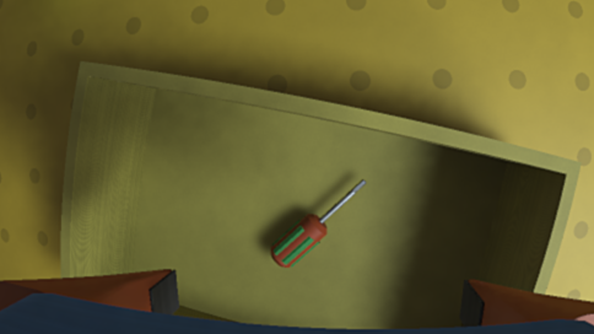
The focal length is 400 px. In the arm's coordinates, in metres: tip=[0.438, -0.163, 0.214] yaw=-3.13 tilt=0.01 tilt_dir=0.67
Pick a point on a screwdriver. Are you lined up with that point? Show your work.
Screwdriver: at (306, 233)
Going straight down, the gripper lands at: (332, 221)
Error right in the image ~ -0.016 m
Error up in the image ~ -0.005 m
Image right, in the arm's axes = (cos(yaw), sin(yaw)) = (cos(-3.13), sin(-3.13)) = (-1.000, -0.012)
Image up, in the arm's axes = (-sin(yaw), cos(yaw)) = (0.012, -1.000)
Move = error right * image right + error up * image up = -0.016 * (-1.000, -0.012) + (-0.005) * (0.012, -1.000) = (0.016, 0.005) m
New position = tip + move = (0.438, -0.163) + (0.016, 0.005) = (0.454, -0.158) m
Length of the move = sqrt(0.016**2 + 0.005**2) = 0.017 m
Lined up (within 0.02 m)? 0.017 < 0.02, so yes
